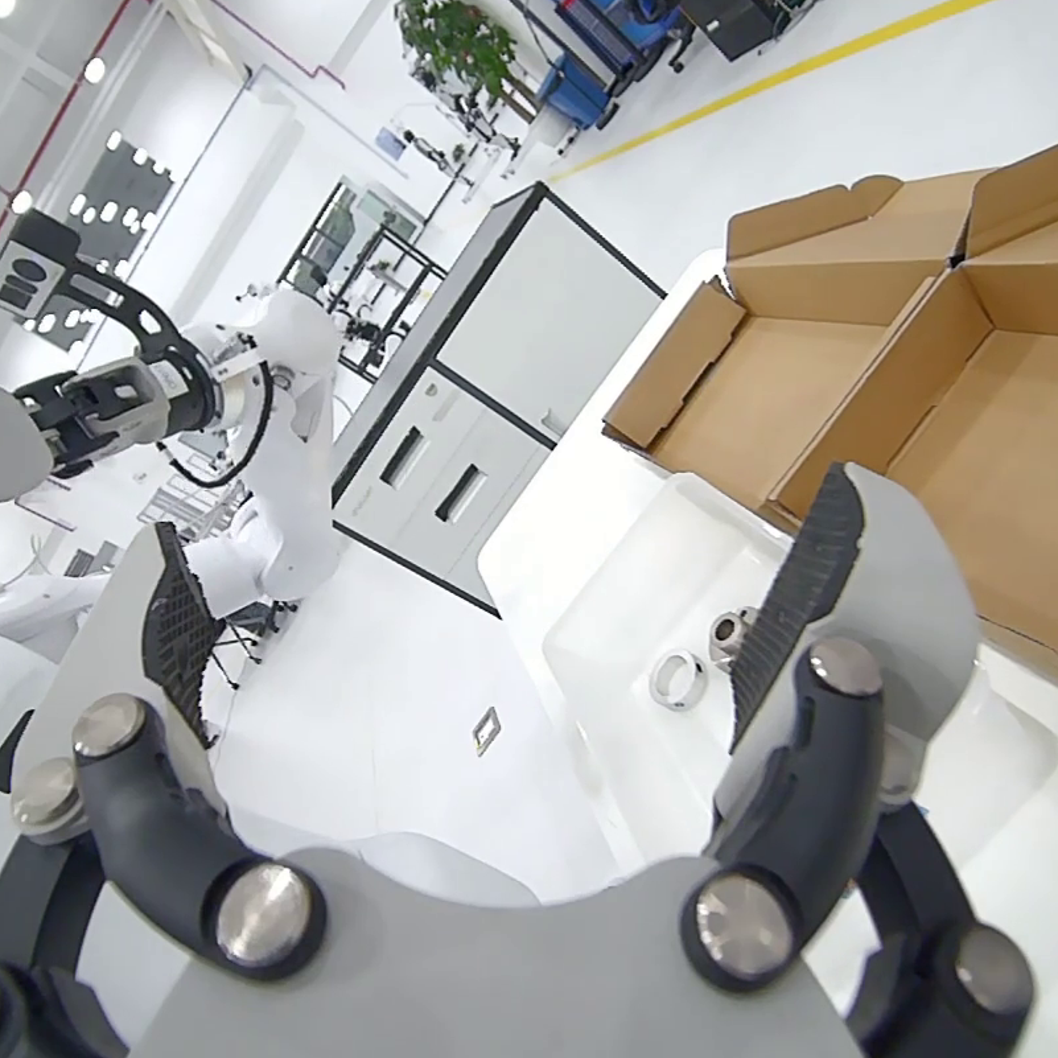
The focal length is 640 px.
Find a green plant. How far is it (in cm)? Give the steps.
Pixel: (452, 38)
Edge pixels: (397, 7), (509, 72)
Span in pixels = sqrt((509 - 397)^2 + (72 - 7)^2) = 129 px
Actual span ≈ 98.8 cm
Distance from the camera = focal length * actual span / span in pixels = 640 * 98.8 / 129 = 490.2 cm
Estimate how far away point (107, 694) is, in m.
0.08
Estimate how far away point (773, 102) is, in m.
2.92
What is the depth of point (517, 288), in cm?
115.4
